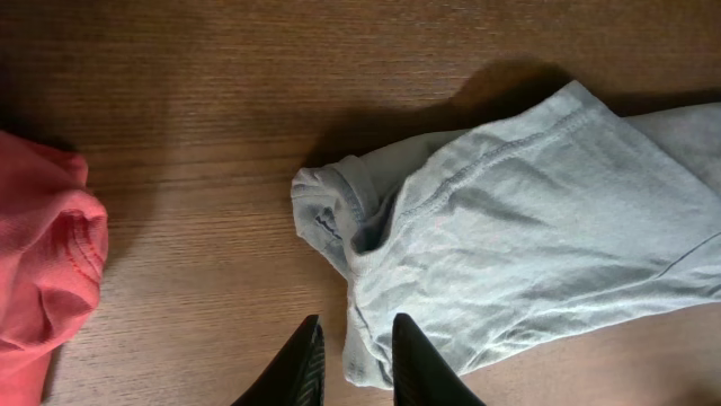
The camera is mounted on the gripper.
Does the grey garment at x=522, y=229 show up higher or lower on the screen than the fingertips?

higher

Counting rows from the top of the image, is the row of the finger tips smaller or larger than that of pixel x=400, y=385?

smaller

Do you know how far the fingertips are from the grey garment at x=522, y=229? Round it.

13 centimeters

